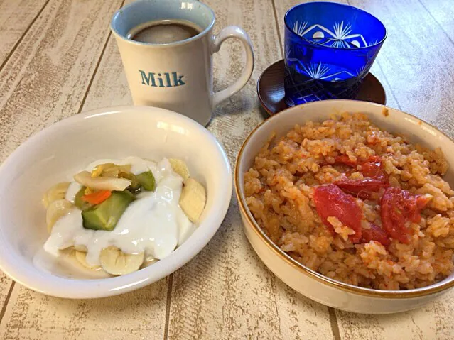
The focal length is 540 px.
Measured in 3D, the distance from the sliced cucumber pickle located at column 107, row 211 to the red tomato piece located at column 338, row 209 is 0.16 meters.
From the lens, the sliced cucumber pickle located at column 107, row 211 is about 0.37 meters away.
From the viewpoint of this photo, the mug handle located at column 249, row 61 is 0.46 meters away.
